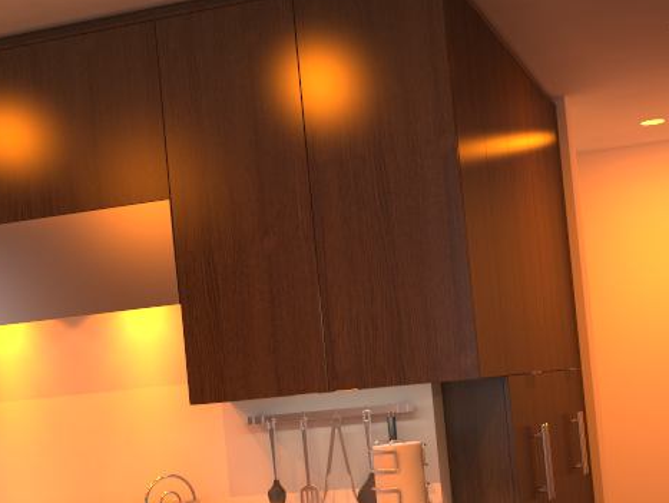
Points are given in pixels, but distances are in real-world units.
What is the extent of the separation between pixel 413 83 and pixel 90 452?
1646mm

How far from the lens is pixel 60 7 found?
3.88m

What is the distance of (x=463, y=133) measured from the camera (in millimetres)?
3687

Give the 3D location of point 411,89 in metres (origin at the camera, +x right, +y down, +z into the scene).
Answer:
(0.22, -0.45, 3.64)

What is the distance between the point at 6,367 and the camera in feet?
14.2

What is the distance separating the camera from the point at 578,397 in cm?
539

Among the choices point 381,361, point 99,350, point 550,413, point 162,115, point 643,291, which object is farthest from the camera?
point 643,291

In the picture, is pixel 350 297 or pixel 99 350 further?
pixel 99 350

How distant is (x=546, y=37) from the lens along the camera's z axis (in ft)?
15.5

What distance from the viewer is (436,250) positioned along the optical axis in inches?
141

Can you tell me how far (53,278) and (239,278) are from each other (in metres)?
0.62

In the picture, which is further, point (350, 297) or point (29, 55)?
point (29, 55)

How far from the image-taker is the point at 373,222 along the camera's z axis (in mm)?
3643

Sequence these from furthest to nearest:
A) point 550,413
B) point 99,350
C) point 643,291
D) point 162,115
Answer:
point 643,291 → point 550,413 → point 99,350 → point 162,115

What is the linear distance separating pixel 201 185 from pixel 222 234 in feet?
0.53

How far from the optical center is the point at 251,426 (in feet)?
13.3

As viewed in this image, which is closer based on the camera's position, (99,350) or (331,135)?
(331,135)

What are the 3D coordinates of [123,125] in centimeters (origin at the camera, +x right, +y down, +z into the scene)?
(-64, -38, 392)

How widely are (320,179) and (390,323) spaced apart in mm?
466

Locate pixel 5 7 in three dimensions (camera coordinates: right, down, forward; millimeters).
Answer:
(-972, -715, 3835)

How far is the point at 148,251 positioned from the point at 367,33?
3.01 feet

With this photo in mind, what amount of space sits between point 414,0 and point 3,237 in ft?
4.83

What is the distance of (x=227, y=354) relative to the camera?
148 inches
